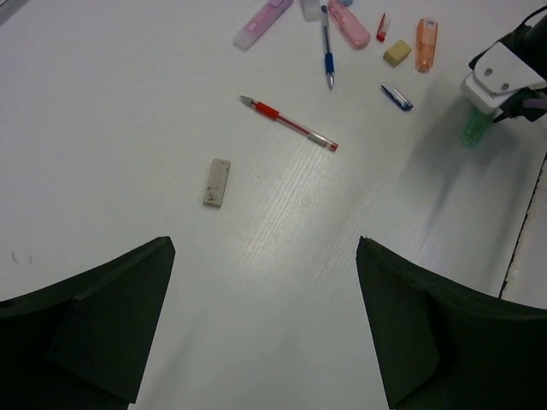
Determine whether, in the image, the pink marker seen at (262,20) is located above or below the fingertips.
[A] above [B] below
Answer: A
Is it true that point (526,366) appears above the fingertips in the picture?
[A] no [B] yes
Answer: A
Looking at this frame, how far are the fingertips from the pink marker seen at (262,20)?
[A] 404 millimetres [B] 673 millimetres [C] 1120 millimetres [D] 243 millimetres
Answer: A
